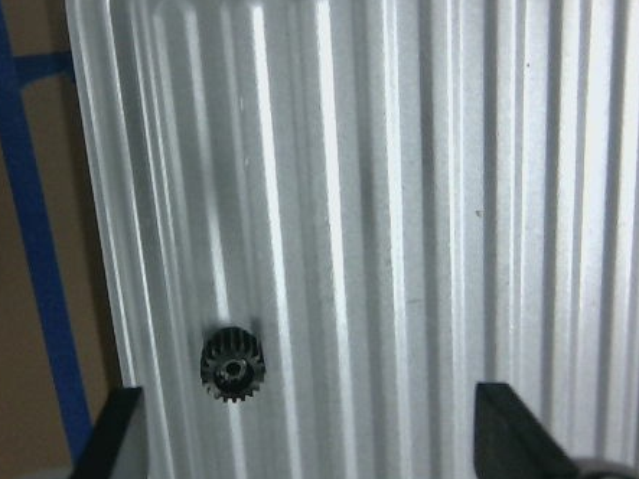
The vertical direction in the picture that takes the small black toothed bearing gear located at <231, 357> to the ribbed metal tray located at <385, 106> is up.
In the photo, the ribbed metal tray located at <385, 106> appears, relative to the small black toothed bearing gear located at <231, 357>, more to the right.
